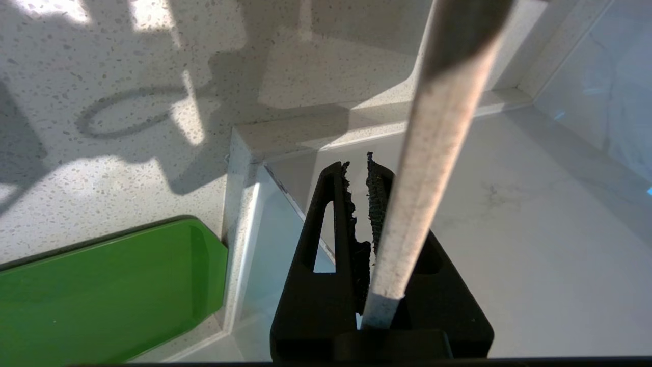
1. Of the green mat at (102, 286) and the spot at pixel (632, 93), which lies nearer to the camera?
The green mat at (102, 286) is closest.
